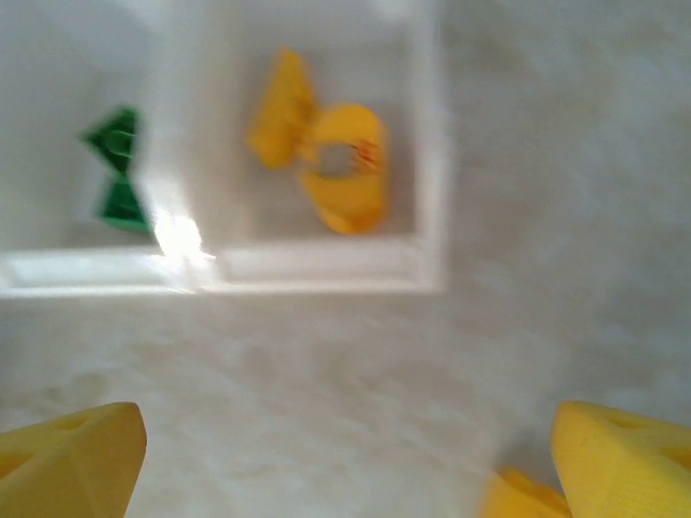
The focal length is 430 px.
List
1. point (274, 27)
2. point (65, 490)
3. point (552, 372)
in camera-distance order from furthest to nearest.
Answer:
point (274, 27) > point (552, 372) > point (65, 490)

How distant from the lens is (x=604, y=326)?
20.9 centimetres

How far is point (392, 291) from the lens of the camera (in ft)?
0.755

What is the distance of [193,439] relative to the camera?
22.4 centimetres

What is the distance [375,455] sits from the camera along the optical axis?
0.683ft

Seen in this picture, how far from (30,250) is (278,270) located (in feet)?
0.506

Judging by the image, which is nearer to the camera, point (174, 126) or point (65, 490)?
point (65, 490)

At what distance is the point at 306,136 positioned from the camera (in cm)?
22.4

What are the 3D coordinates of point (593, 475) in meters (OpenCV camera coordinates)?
(0.047, 0.040, 0.080)

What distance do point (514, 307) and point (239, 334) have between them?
5.84 inches

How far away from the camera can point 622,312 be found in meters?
0.210

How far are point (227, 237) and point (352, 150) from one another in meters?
0.080

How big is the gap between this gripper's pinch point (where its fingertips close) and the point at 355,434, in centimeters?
12.9

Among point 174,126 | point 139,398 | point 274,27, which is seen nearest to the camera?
point 174,126

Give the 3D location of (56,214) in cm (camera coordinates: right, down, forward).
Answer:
(-17.9, -3.1, 26.1)

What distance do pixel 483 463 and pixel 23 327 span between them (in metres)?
0.276

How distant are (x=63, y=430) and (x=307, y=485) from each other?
158 mm

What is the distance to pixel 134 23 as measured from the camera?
25.9cm

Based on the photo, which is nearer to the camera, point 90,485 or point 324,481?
point 90,485

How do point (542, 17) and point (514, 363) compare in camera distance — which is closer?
point (514, 363)

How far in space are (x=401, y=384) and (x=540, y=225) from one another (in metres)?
0.114

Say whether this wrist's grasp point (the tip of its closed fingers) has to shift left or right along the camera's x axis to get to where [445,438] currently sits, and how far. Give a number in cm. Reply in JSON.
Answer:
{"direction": "right", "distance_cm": 4.8}

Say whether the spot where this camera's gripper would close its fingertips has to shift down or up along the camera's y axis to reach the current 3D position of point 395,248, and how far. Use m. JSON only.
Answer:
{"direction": "up", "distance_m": 0.042}

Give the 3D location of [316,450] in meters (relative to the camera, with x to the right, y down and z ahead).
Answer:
(-0.015, 0.094, 0.213)

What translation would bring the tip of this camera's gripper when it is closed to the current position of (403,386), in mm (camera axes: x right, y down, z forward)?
(29, 27, 122)

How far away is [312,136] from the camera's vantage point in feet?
0.733

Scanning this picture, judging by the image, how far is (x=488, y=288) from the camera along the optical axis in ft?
0.732
